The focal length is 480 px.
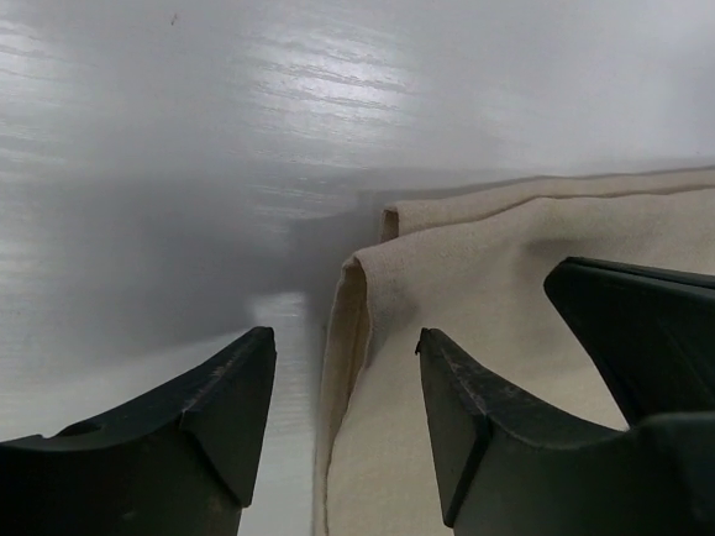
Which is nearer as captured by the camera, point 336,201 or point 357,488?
point 336,201

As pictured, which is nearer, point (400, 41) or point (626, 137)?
point (400, 41)

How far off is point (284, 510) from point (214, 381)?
121 millimetres

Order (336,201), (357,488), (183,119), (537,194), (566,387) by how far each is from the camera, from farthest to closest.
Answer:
(566,387)
(357,488)
(537,194)
(336,201)
(183,119)

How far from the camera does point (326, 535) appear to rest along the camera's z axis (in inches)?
8.17

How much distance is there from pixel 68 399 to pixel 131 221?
0.190 ft

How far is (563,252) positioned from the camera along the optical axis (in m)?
0.197

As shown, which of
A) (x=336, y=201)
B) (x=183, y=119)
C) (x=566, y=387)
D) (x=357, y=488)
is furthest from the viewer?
(x=566, y=387)

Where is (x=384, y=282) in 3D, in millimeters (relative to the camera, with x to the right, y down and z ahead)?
(9, 5, 158)

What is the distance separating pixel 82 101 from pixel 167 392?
73 millimetres

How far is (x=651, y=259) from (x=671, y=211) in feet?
0.074

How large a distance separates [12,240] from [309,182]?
0.256ft

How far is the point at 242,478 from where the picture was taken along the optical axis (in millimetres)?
119

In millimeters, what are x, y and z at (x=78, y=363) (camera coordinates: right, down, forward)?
(-81, 28, 139)

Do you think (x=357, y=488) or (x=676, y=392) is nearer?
(x=676, y=392)

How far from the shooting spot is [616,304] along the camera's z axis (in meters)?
0.146

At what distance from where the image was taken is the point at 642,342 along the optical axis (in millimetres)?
142

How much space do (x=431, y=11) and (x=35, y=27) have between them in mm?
101

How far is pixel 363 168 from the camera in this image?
152mm

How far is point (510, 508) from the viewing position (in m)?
0.066

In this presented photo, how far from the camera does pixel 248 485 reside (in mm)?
125

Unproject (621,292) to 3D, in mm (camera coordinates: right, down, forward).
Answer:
(80, 7, 144)

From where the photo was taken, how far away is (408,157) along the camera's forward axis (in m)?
0.156
